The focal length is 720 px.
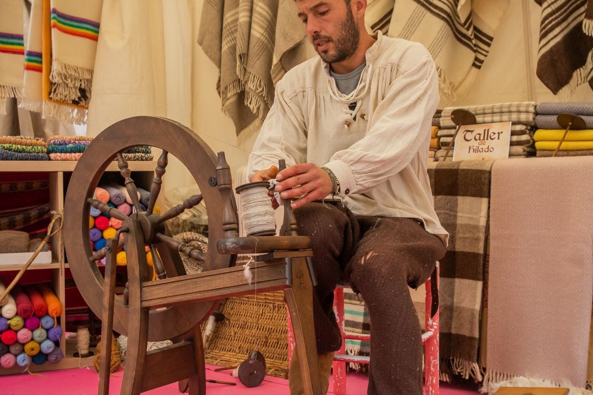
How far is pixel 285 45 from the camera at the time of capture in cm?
401

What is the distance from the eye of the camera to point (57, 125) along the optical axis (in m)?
4.73

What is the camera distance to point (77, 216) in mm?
2488

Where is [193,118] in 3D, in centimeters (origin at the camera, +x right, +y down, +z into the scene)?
(-67, -52, 475)

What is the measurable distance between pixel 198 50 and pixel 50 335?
208 centimetres

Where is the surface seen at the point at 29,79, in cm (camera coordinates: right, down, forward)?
(-152, -67, 417)

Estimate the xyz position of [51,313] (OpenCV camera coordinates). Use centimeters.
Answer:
(-121, 58, 357)

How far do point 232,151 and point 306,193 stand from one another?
2578mm

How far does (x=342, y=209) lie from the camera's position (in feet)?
7.94

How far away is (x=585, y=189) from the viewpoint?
2.90 meters

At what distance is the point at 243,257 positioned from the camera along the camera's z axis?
92.8 inches

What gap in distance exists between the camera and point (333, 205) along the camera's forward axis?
246 cm

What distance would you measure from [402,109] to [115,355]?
6.93ft

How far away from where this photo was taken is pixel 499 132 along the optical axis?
10.7 ft

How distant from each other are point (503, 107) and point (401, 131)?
114 cm

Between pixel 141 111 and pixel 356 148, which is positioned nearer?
pixel 356 148

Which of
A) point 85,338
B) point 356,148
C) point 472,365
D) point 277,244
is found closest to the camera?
point 277,244

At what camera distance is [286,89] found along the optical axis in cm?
274

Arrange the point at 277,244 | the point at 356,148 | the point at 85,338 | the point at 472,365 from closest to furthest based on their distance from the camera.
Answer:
the point at 277,244
the point at 356,148
the point at 472,365
the point at 85,338

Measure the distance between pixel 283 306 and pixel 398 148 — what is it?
1.46 meters

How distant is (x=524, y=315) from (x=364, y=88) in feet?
4.02

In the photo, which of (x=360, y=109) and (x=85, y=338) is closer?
(x=360, y=109)

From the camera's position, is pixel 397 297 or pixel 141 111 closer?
pixel 397 297
